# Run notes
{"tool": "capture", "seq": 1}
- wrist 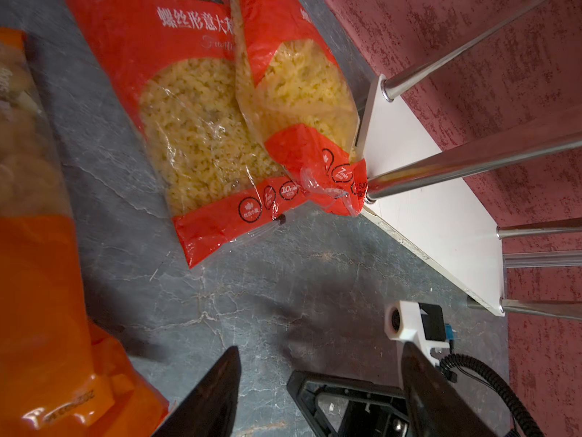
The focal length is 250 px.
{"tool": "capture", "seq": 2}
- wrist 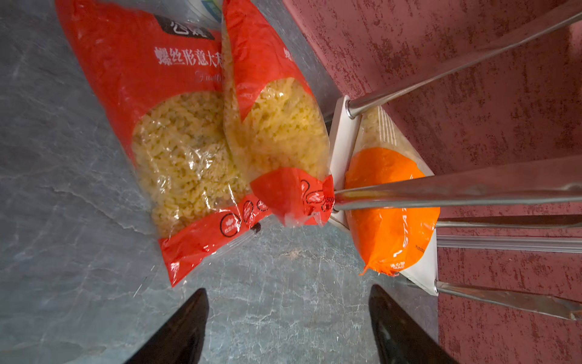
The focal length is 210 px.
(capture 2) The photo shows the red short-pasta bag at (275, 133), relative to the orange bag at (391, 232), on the left.
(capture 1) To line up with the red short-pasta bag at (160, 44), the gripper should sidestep left.
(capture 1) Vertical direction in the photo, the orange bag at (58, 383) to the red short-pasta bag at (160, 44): up.
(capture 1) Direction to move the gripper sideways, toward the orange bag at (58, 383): left.
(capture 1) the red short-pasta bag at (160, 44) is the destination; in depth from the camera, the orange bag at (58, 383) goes farther
